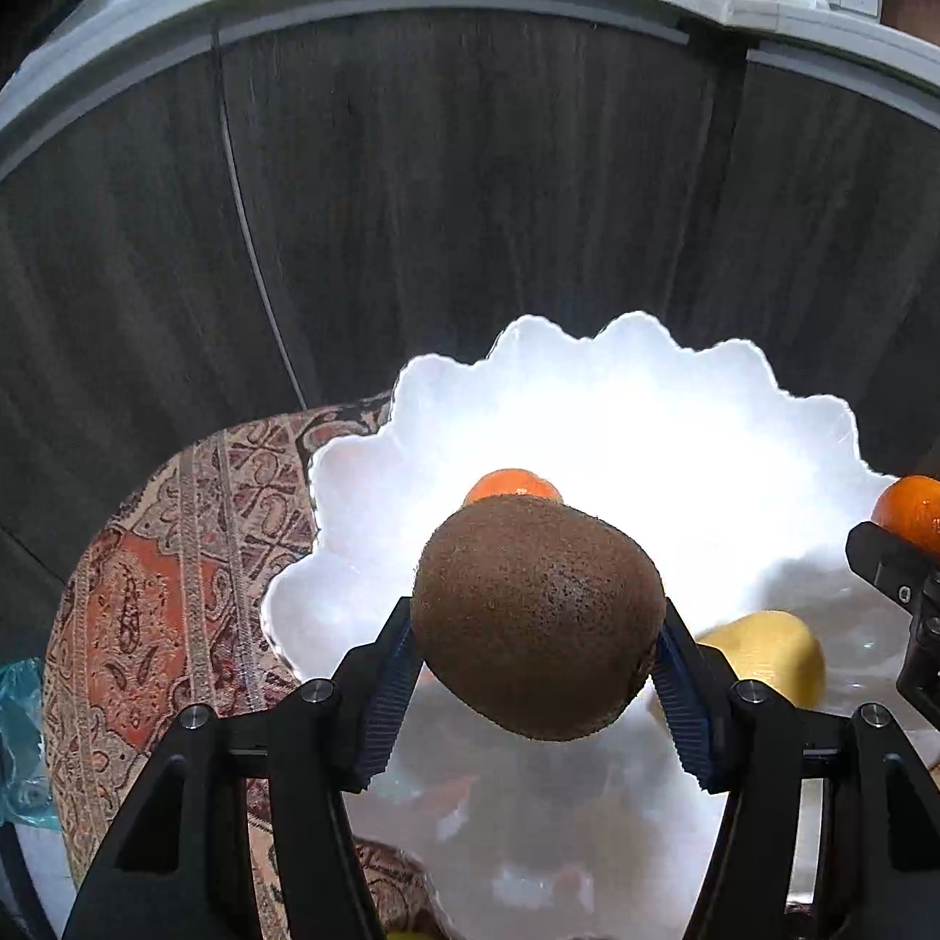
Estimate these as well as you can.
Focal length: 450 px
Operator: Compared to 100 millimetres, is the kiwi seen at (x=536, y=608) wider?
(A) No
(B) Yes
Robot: (A)
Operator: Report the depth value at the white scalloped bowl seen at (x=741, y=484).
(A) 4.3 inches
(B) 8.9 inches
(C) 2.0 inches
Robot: (B)
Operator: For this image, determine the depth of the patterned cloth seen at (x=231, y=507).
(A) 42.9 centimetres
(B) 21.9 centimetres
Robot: (B)
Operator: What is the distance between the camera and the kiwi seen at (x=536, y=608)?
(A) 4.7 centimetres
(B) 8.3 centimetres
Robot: (B)
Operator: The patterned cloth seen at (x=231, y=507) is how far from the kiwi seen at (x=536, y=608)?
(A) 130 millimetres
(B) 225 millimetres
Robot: (B)
